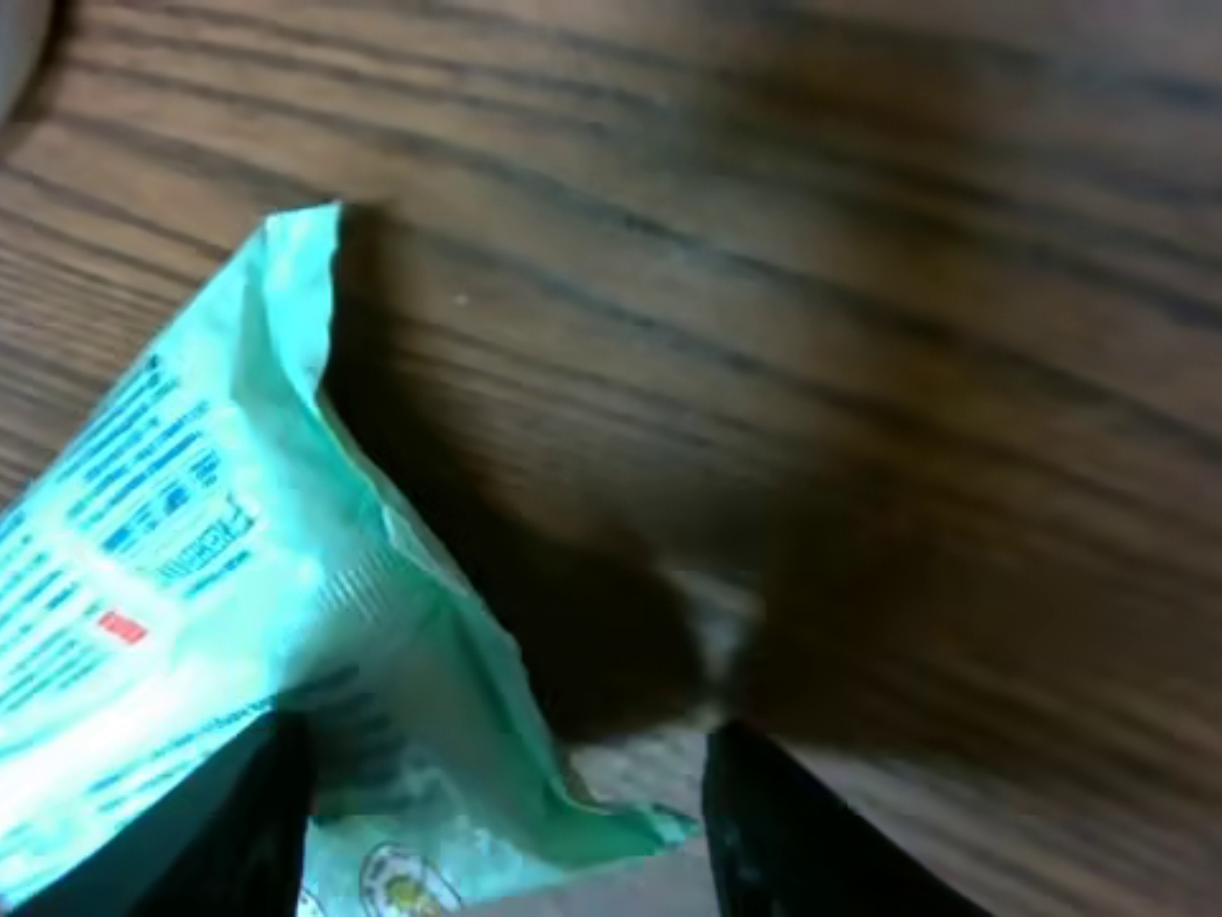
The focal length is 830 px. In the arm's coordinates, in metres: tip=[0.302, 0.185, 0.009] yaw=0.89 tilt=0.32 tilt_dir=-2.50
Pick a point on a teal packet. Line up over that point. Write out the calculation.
Teal packet: at (212, 582)
Where the gripper would land: (512, 758)
Offset right in the image ≈ -0.034 m
Offset up in the image ≈ 0.020 m
Image right, in the arm's axes = (cos(yaw), sin(yaw)) = (cos(0.89), sin(0.89)) = (0.629, 0.777)
Image up, in the arm's axes = (-sin(yaw), cos(yaw)) = (-0.777, 0.629)
Move = offset right × image right + offset up × image up = -0.034 × (0.629, 0.777) + 0.020 × (-0.777, 0.629) = (-0.037, -0.014) m
Target = tip + move = (0.302, 0.185) + (-0.037, -0.014) = (0.265, 0.171) m
Distance to move = √((-0.037)² + (-0.014)²) = 0.040 m
Lined up before moving (within 0.02 m)? 0.040 ≥ 0.02, so no
